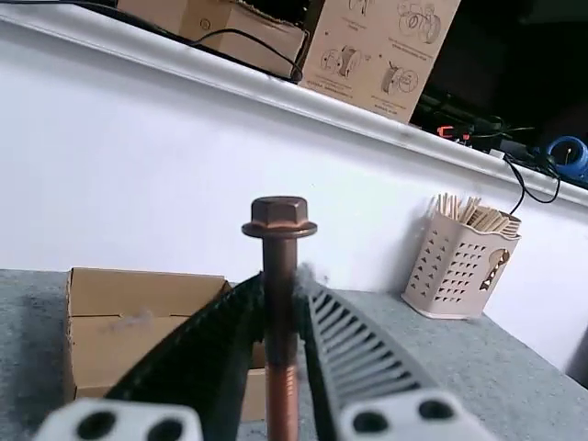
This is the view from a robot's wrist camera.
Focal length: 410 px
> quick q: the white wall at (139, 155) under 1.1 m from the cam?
Yes.
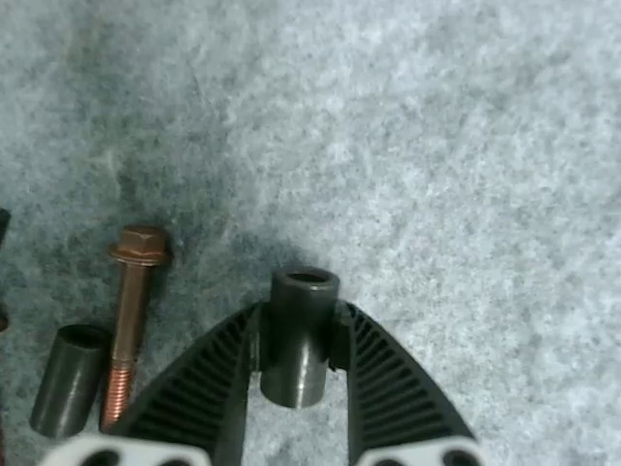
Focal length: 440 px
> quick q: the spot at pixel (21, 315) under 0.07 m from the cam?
No.
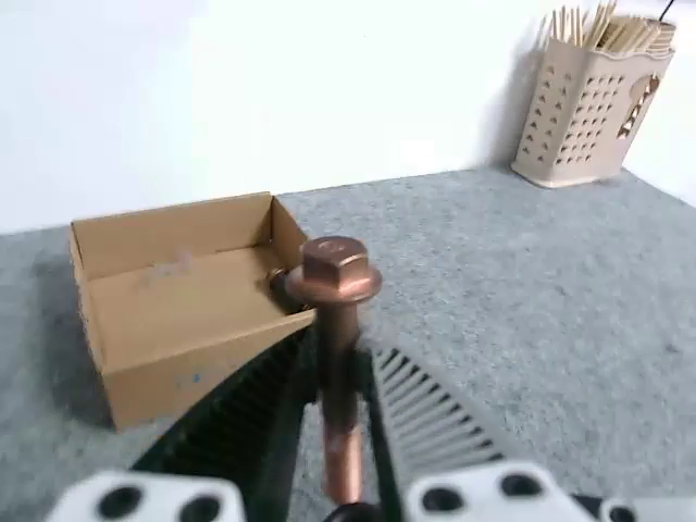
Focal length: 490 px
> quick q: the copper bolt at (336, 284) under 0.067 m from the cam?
No.
